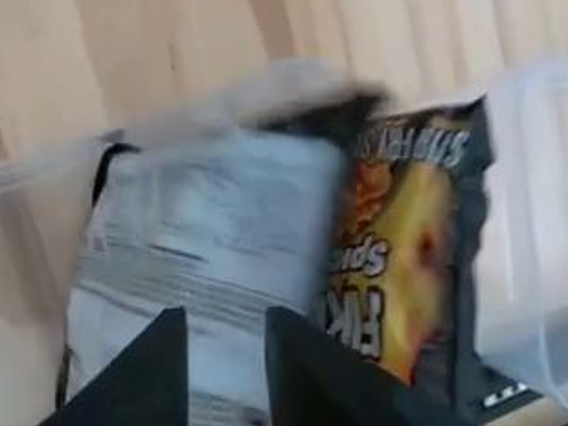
Let me know the depth of the spot at 328,276. [millimeters] Answer in JSON. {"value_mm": 160}
How far back from the lens is the spot at 57,204? [millimeters] Answer in JSON. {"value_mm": 233}
How much distance separates the camera from the spot at 539,8? [millimeters] Answer in JSON. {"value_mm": 340}
How much distance separates the camera from the spot at 556,382? [millimeters] Answer in JSON. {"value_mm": 331}
